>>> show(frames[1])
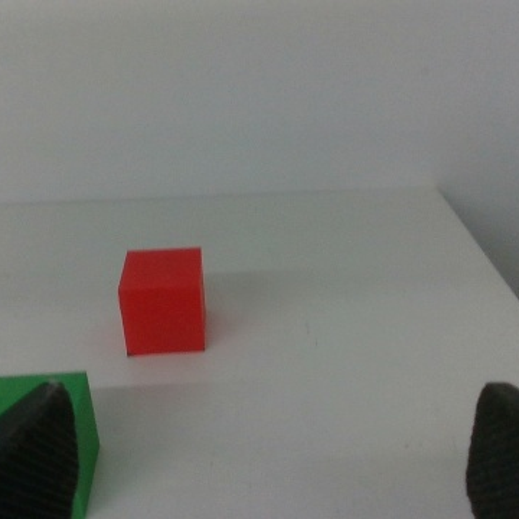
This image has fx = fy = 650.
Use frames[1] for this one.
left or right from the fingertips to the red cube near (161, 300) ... left
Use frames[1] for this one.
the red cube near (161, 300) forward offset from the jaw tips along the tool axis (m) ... 0.258
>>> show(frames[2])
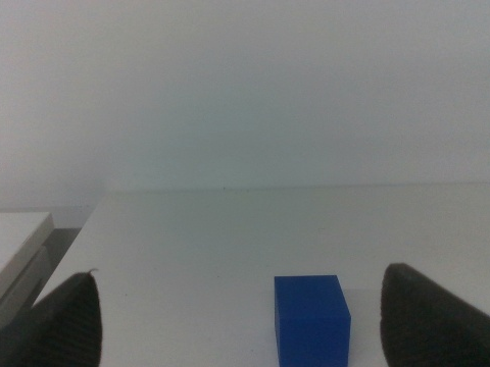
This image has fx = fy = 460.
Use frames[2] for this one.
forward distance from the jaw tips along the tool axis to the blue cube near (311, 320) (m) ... 0.162
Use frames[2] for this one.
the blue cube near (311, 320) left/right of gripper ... right
